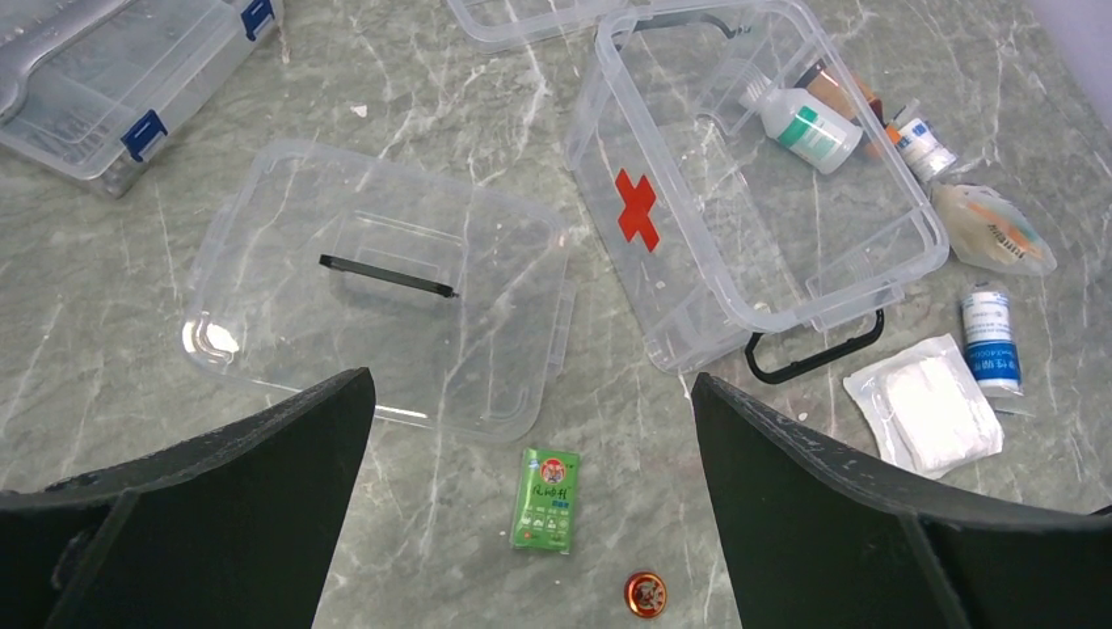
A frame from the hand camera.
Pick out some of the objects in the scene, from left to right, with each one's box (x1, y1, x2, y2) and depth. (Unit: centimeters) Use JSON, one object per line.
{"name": "clear plastic box", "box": [0, 0, 283, 198], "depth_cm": 33.3}
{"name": "clear plastic box", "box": [181, 142, 574, 442], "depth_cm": 35.6}
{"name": "green packet", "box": [511, 448, 580, 554], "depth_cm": 34.1}
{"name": "clear plastic box", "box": [565, 0, 948, 372], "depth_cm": 45.6}
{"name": "small red round object", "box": [624, 571, 667, 619], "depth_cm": 34.7}
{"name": "small white bottle", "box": [740, 68, 863, 174], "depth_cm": 41.2}
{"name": "white bottle green label", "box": [776, 106, 847, 165], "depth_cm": 40.7}
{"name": "brown bottle", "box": [795, 59, 883, 123], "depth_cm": 38.4}
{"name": "clear plastic bag", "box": [843, 334, 1003, 478], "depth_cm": 42.2}
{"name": "clear plastic bag", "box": [931, 185, 1057, 276], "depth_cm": 45.2}

